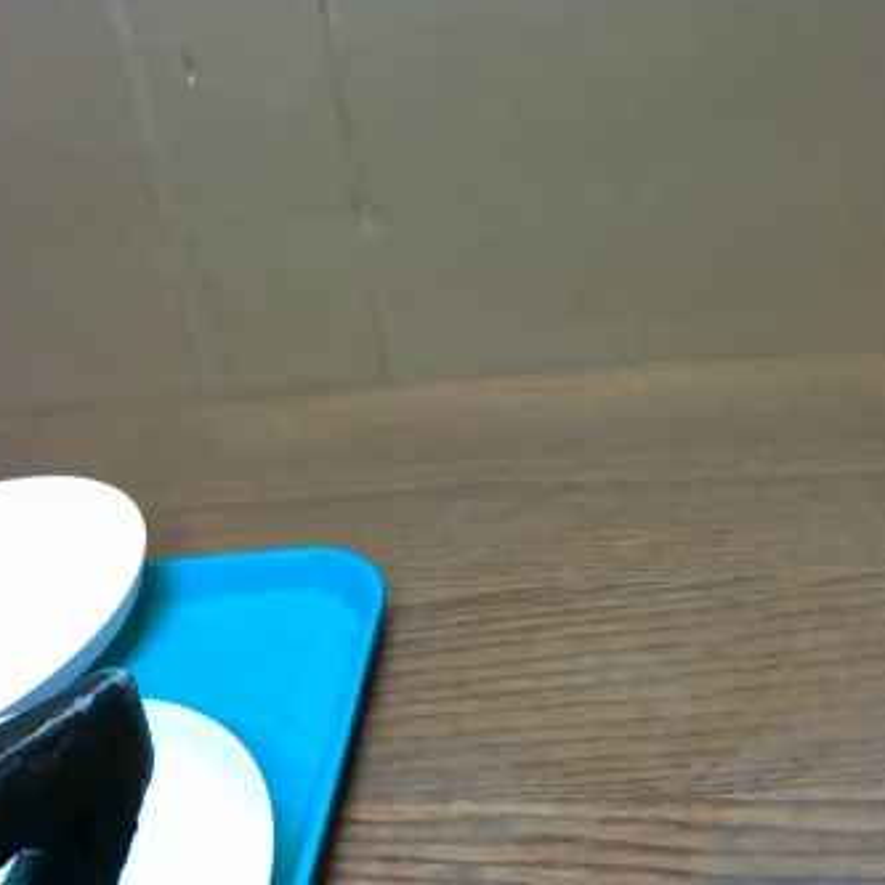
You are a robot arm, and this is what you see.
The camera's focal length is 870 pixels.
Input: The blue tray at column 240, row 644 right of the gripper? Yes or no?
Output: No
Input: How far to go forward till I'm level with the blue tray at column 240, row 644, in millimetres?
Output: 236
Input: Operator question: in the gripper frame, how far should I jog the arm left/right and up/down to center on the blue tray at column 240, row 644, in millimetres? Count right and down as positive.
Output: (-144, 190)
